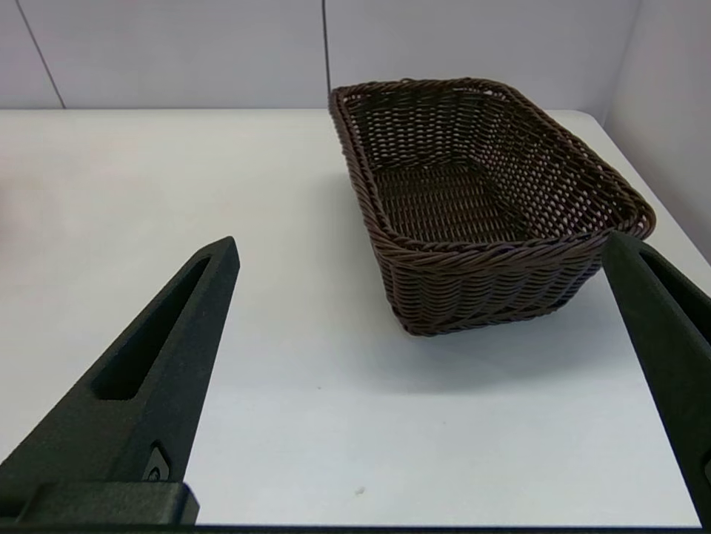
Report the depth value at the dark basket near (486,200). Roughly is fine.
Maybe 471 mm.

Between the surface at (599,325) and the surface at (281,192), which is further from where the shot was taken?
I think the surface at (281,192).

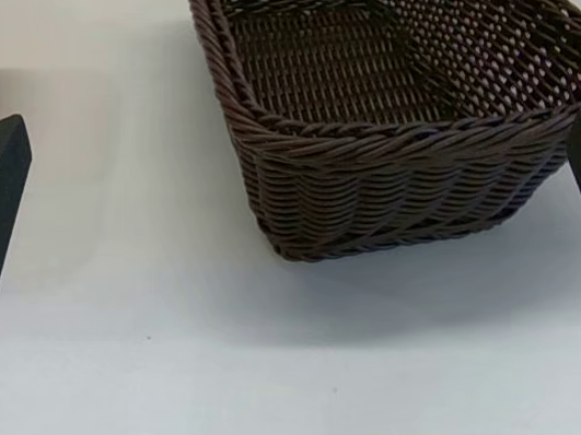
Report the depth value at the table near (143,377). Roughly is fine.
Maybe 296 mm.

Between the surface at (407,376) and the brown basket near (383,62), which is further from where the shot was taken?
I think the brown basket near (383,62).

